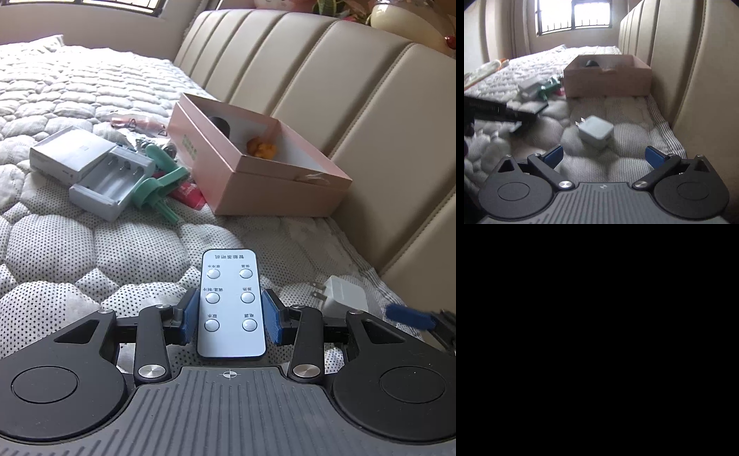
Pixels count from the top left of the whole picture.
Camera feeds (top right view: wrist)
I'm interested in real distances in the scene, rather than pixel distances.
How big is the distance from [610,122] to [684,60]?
0.157 metres

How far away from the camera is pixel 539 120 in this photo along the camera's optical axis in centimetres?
21.1

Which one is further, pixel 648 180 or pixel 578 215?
pixel 648 180

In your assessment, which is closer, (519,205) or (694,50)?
(519,205)

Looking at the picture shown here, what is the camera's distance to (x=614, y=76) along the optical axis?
0.858 ft

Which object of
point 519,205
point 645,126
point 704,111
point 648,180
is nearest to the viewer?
point 519,205

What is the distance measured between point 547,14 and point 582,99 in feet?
8.025

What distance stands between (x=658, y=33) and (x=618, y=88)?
0.557 feet

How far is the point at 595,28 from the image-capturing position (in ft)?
5.918

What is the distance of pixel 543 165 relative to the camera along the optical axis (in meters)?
0.070

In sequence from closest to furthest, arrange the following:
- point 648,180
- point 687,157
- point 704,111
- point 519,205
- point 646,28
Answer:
point 519,205 < point 648,180 < point 704,111 < point 687,157 < point 646,28

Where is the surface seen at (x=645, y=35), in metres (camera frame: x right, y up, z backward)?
(0.128, 0.249, -0.327)

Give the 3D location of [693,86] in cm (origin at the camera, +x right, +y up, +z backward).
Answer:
(11.9, 3.9, -13.7)

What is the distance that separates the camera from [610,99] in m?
0.281

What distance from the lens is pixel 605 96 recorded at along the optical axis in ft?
0.944

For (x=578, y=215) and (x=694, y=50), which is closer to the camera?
(x=578, y=215)

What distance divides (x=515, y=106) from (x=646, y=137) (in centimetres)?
30.1

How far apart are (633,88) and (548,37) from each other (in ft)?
7.608

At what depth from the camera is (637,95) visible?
289mm

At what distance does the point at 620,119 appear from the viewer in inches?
8.75

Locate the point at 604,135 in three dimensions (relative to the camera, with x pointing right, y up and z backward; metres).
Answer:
(0.000, -0.024, -0.157)

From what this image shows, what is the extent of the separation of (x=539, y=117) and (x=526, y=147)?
0.242ft

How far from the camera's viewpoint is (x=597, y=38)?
1.898m
